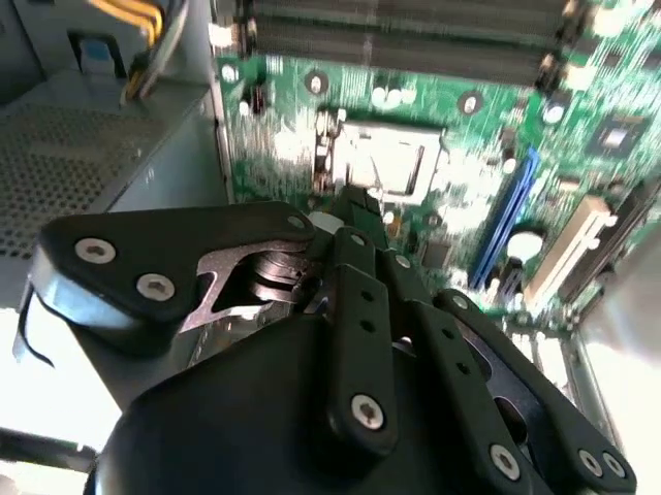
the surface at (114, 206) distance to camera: 15.0 cm
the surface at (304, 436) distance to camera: 6.4 cm
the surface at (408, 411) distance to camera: 7.7 cm
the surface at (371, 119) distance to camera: 21.0 cm
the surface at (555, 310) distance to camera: 29.1 cm
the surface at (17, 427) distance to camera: 19.2 cm
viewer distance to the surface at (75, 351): 6.8 cm
